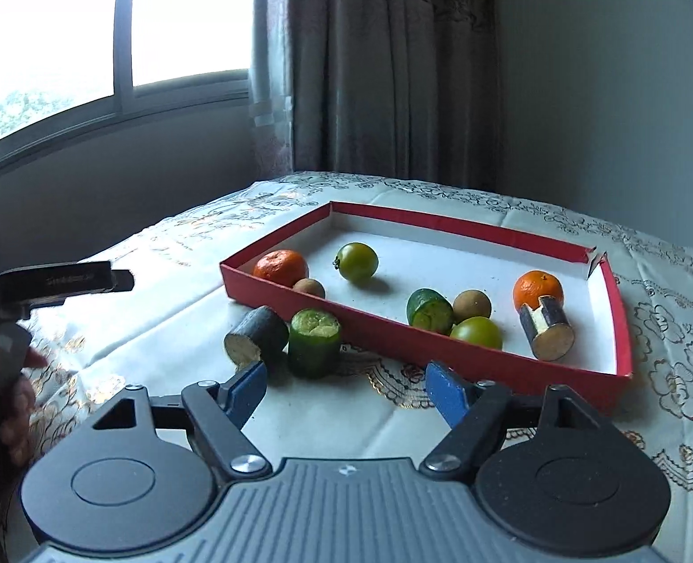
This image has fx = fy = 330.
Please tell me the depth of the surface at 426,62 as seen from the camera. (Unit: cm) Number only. 80.2
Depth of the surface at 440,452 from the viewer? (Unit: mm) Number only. 60
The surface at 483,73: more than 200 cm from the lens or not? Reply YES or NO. NO
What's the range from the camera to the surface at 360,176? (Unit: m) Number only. 0.668
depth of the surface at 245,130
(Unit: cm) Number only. 84.4
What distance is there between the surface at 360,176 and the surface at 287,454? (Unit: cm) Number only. 60.2
